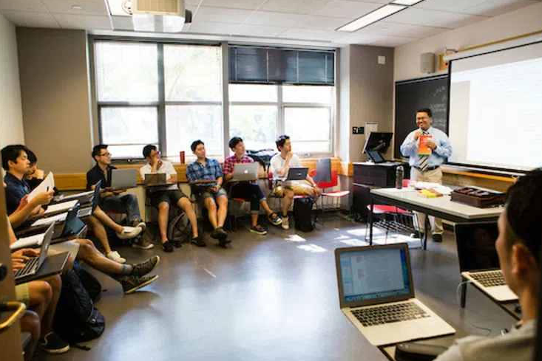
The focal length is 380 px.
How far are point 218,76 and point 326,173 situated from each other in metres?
2.32

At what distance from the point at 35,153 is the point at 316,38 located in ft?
14.4

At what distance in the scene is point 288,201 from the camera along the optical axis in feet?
18.8

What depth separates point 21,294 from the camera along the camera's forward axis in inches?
76.6

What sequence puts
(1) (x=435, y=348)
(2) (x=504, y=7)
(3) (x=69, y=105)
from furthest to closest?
(3) (x=69, y=105) > (2) (x=504, y=7) > (1) (x=435, y=348)

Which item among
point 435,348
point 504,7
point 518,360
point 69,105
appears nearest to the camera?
point 518,360

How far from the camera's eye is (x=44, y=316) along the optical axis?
2.39 metres

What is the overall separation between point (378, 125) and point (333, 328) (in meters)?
4.61

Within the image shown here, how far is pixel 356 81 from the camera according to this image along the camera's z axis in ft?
21.1

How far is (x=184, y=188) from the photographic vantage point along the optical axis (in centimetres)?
590

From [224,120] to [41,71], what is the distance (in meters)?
2.60

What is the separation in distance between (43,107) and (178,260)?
2872 millimetres

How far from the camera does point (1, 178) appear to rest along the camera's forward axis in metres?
1.21

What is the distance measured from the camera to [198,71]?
6.04 m

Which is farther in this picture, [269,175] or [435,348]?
[269,175]

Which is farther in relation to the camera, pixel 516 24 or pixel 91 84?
pixel 91 84

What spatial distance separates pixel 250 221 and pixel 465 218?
3.64m

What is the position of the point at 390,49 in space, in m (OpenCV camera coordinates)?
(2.05, -2.25, 6.55)

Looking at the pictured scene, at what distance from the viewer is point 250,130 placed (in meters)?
6.40

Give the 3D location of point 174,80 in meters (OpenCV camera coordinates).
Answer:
(-1.49, -1.56, 5.92)

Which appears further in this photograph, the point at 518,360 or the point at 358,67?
the point at 358,67

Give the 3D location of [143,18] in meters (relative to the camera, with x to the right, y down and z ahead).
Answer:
(-1.09, -1.38, 3.26)

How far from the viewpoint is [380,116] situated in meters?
6.66
